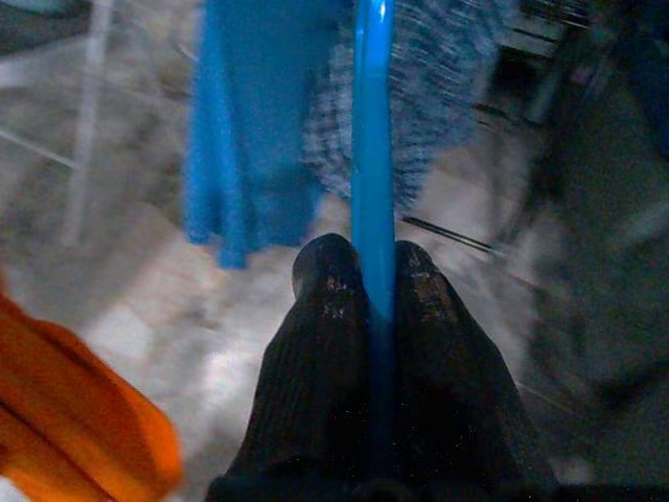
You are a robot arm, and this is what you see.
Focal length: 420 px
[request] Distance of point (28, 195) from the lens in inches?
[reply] Depth: 39.1 inches.
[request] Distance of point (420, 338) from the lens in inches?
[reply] Depth: 2.6 inches.
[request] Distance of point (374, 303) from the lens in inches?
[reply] Depth: 2.9 inches.
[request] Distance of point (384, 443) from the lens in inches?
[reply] Depth: 2.6 inches.
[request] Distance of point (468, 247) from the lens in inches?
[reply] Depth: 43.5 inches.
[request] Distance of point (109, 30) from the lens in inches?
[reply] Depth: 32.7 inches.
